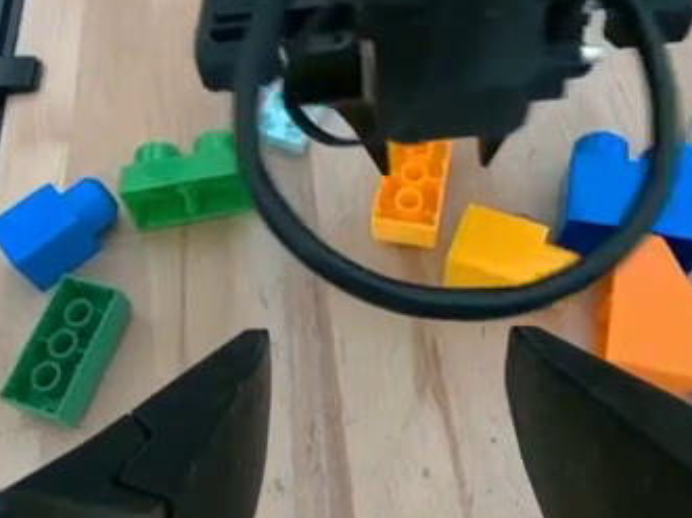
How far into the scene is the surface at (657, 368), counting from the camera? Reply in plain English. 273 millimeters or so.
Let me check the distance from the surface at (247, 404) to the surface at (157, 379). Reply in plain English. Roughly 247 millimeters in a straight line.
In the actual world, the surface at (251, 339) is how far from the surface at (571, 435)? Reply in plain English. Just about 45 millimeters.
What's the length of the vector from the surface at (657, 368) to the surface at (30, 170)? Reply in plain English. My estimate is 337 millimeters.
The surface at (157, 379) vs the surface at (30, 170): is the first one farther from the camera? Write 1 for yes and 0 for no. 0
